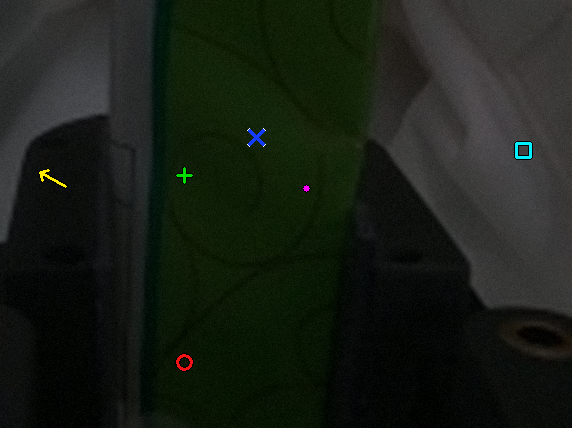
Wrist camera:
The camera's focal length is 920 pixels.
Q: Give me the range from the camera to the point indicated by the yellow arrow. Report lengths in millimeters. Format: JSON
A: {"value_mm": 99}
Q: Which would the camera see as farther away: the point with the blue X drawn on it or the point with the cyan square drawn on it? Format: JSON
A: {"value": "point with the cyan square drawn on it"}
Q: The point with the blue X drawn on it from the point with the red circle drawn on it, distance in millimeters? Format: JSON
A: {"value_mm": 25}
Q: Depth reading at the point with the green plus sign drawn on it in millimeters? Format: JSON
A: {"value_mm": 88}
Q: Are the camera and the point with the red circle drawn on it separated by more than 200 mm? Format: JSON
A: {"value": false}
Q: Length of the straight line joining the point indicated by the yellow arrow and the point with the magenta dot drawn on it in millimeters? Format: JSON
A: {"value_mm": 30}
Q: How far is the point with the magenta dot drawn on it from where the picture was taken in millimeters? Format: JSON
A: {"value_mm": 90}
